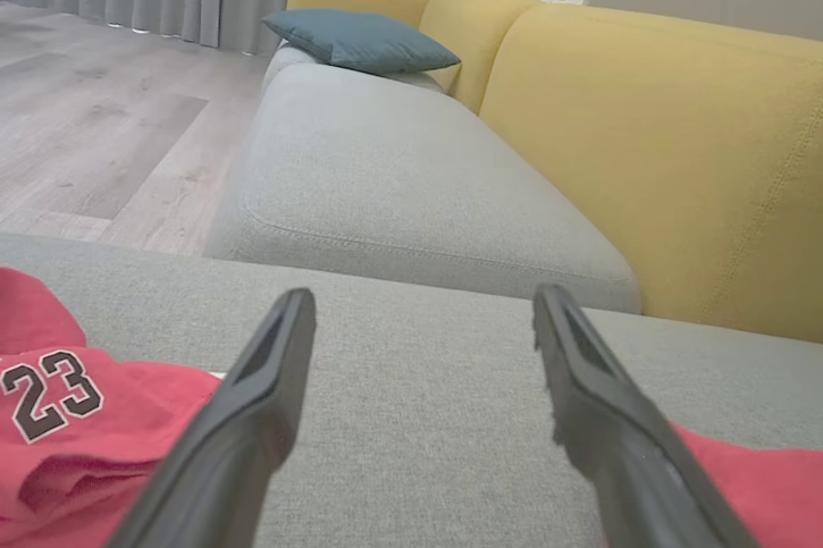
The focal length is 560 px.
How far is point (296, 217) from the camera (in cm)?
63.0
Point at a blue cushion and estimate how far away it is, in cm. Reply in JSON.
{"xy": [361, 42], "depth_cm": 164.3}
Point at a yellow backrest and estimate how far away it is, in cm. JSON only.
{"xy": [755, 153], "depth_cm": 66.3}
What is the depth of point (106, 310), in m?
0.35
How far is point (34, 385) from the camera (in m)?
0.22
